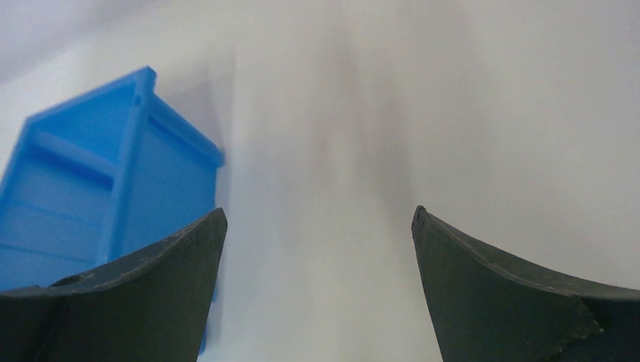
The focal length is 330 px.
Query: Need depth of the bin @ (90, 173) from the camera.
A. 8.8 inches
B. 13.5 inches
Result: B.
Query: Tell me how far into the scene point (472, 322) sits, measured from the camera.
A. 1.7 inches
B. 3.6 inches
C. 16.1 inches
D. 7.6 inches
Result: B.
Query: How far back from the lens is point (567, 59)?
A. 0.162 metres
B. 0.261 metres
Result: B.
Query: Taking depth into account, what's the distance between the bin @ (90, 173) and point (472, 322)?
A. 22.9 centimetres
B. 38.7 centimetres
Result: B.
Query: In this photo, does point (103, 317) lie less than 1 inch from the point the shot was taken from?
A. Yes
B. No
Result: B.
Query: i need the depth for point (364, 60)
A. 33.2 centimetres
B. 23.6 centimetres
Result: A.
